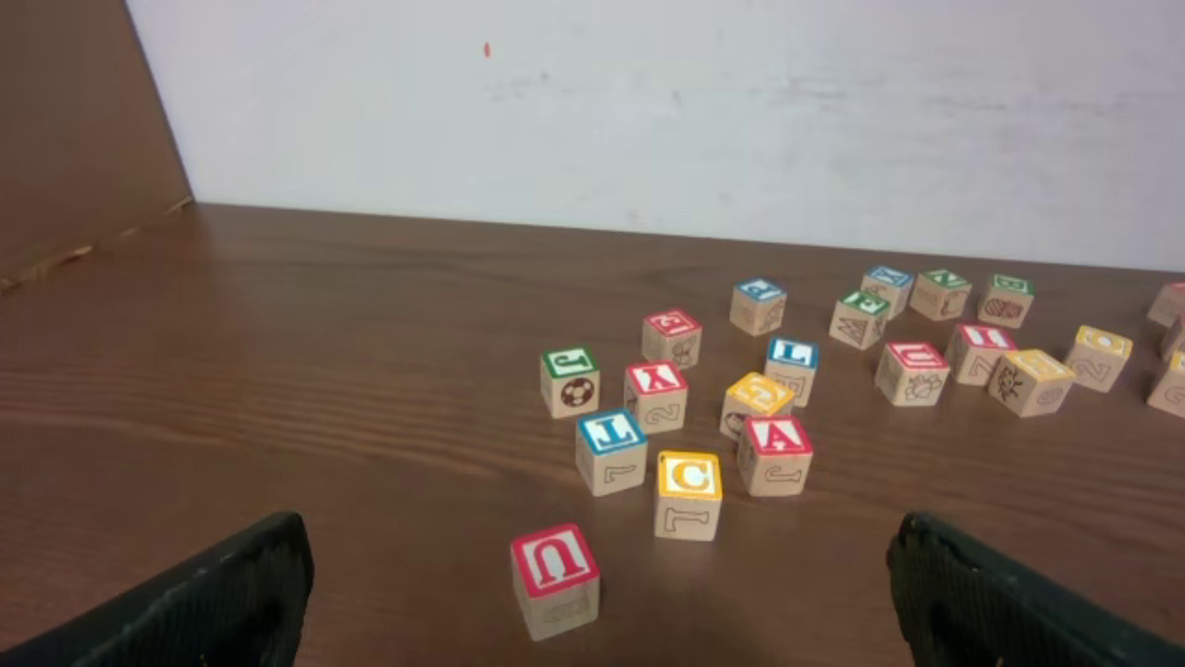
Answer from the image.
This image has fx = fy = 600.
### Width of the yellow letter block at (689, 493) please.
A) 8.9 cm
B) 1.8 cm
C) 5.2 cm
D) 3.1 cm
D)

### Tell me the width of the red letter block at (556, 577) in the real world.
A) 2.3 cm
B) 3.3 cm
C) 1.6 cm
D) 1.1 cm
B)

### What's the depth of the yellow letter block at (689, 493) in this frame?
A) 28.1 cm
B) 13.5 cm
A)

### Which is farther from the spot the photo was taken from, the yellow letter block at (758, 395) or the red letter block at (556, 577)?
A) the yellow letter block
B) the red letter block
A)

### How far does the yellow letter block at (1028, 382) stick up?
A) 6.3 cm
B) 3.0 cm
B)

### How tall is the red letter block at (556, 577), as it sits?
3.0 cm

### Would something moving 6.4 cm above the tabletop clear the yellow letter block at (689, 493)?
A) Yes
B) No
A)

